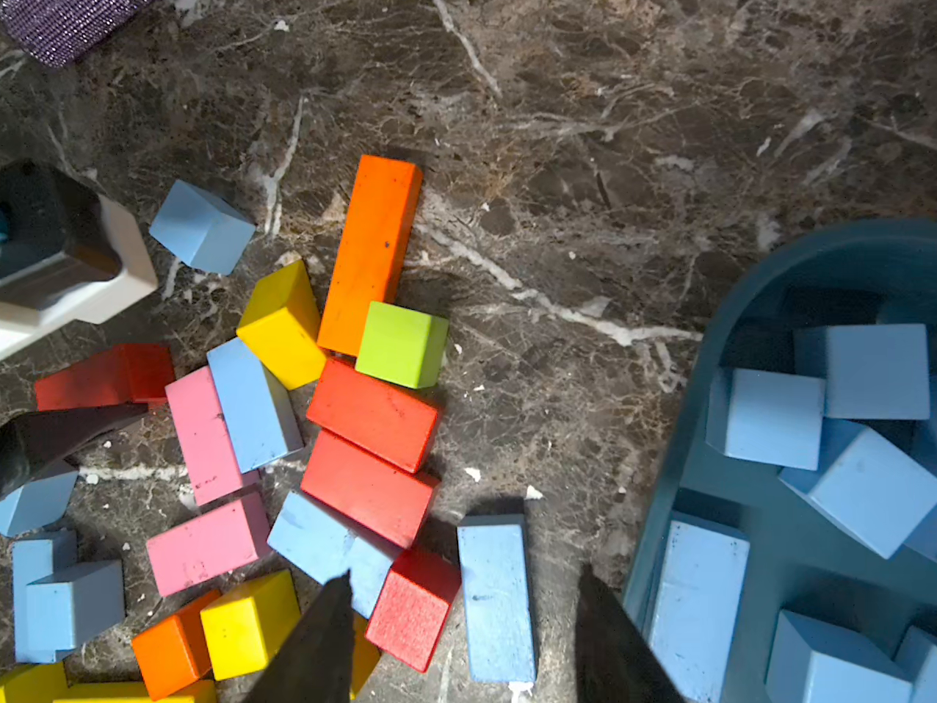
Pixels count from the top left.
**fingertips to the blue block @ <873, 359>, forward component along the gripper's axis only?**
About 3.3 inches.

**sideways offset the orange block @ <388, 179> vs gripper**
Estimate: 1.4 inches to the left.

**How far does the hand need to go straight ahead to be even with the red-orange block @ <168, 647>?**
Something like 3.1 inches.

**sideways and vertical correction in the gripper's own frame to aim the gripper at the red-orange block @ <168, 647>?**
To center the red-orange block @ <168, 647> on the tool axis, the gripper moves 5.4 inches to the left and 5.6 inches down.

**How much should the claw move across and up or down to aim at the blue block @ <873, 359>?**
I'd say 5.5 inches to the right and 0.0 inches up.

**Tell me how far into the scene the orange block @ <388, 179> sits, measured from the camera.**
Around 9.2 inches.

